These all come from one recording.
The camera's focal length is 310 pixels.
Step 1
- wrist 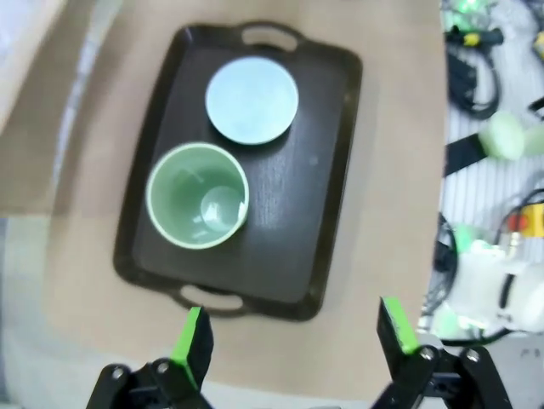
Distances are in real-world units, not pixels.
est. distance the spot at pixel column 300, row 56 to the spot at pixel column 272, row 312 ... 372 mm
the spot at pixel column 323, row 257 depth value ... 397 mm
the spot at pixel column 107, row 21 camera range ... 437 mm
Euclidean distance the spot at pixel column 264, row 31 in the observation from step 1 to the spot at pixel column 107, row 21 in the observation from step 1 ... 300 mm
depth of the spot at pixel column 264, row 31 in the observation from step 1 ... 437 mm
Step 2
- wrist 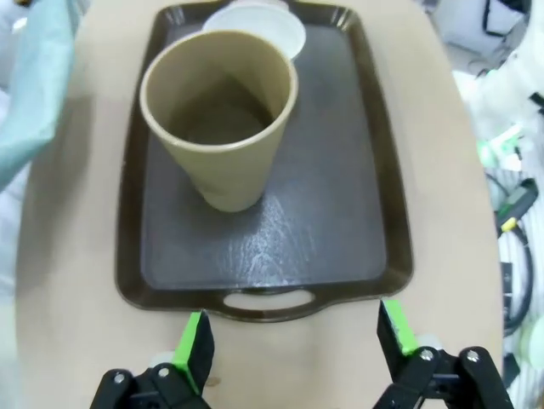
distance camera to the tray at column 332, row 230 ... 310 mm
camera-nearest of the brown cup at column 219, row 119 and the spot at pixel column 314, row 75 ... the brown cup at column 219, row 119
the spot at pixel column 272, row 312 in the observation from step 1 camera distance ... 393 mm
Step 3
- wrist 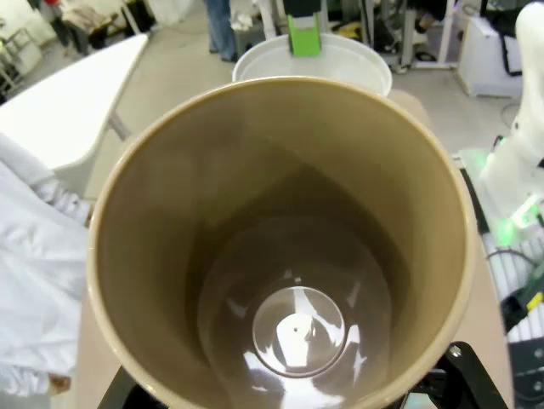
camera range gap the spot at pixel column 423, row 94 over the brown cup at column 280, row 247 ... 1623 mm
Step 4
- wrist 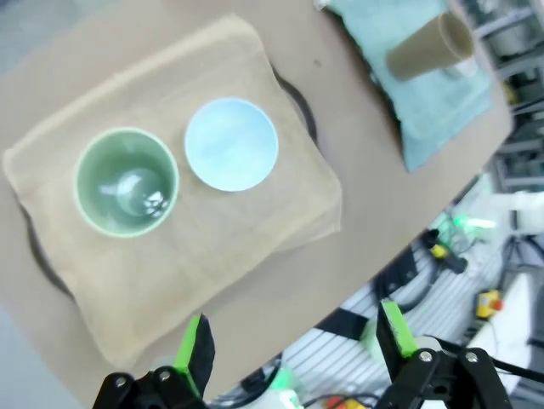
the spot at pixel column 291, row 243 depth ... 452 mm
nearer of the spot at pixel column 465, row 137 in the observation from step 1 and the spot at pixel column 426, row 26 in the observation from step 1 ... the spot at pixel column 426, row 26 in the observation from step 1
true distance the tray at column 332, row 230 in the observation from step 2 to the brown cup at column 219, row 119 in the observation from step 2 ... 155 mm
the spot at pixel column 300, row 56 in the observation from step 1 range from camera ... 431 mm
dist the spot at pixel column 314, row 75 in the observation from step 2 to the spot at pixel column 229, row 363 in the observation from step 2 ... 341 mm
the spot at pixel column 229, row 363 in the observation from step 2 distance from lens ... 270 mm
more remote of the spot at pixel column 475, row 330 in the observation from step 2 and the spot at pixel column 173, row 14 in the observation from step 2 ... the spot at pixel column 173, row 14 in the observation from step 2
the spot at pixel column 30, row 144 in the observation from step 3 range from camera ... 715 mm
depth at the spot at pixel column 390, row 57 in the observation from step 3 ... 1801 mm
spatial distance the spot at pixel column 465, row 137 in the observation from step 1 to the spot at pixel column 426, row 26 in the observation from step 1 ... 265 mm
